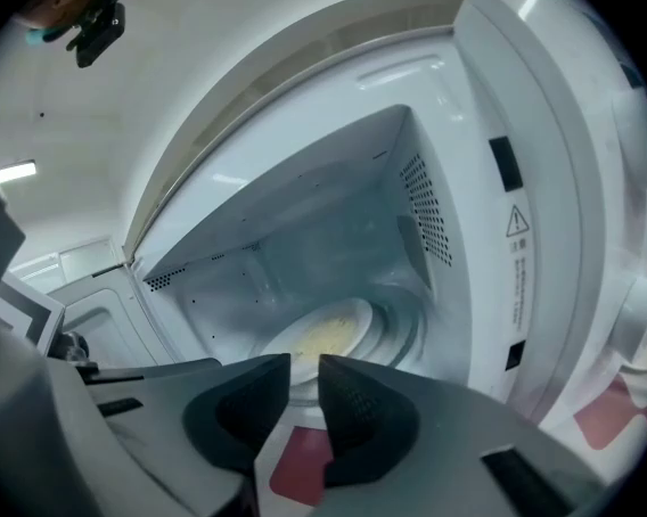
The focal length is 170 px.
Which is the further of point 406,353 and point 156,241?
point 406,353

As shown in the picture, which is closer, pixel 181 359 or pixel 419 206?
pixel 419 206

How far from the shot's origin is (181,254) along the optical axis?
142 millimetres

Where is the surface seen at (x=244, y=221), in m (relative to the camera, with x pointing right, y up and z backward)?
(-0.108, 0.052, -0.220)

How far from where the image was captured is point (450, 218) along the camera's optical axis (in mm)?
66

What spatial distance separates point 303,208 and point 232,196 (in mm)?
211

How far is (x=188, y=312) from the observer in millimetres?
191

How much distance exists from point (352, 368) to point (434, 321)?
12.3 centimetres

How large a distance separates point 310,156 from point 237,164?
0.036 m

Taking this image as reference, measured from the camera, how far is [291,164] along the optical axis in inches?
3.05

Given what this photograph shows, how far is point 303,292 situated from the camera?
1.244ft

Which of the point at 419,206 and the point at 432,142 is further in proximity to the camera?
the point at 419,206

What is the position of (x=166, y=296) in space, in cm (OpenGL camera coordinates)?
(-19.3, -4.6, -16.1)

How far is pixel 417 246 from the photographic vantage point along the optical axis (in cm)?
15.2

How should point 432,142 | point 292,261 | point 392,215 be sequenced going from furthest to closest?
point 292,261, point 392,215, point 432,142

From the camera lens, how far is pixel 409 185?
110 millimetres

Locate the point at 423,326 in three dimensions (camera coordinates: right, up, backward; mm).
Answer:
(108, -72, -165)

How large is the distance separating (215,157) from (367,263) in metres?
0.297

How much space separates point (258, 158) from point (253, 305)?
1.017 feet

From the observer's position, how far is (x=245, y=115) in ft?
0.209

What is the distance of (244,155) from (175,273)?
20.5 cm

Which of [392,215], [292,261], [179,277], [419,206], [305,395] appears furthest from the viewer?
[292,261]

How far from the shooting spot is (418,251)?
15.3cm
